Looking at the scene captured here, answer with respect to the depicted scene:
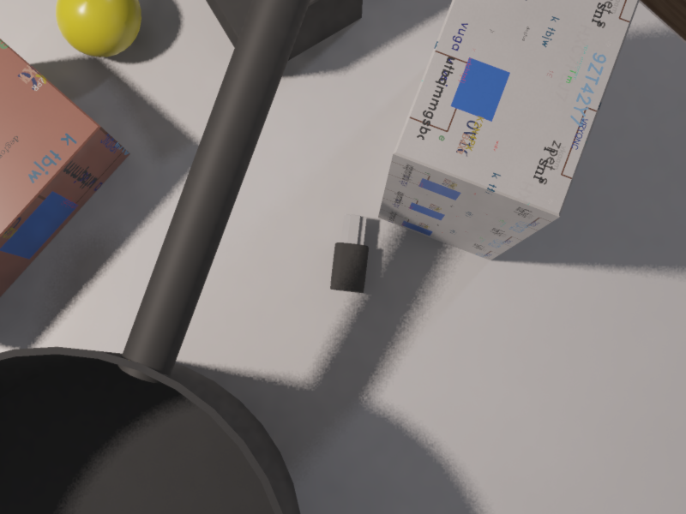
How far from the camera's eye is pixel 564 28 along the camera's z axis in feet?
1.161

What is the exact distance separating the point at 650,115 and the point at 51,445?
14.04 inches

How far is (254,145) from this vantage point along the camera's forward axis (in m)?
0.396

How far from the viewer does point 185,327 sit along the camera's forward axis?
0.403 m

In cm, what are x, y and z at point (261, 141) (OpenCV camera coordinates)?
(-4.3, -6.1, 52.3)

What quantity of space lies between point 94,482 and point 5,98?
196 millimetres

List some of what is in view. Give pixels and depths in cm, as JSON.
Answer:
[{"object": "plug", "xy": [350, 256], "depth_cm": 50.4}]

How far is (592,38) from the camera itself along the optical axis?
1.159 ft

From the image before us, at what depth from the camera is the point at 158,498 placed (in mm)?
501

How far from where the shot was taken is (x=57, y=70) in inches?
20.74

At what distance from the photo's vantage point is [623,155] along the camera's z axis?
52.1 cm

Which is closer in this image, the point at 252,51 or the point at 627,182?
the point at 252,51

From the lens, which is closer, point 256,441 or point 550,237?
point 256,441

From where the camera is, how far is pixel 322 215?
519mm

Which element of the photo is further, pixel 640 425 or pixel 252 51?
pixel 640 425

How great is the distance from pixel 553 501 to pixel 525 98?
0.792 feet

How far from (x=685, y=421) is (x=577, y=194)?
12.9 centimetres

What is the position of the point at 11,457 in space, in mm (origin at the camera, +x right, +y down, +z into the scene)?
(-169, 102, 504)
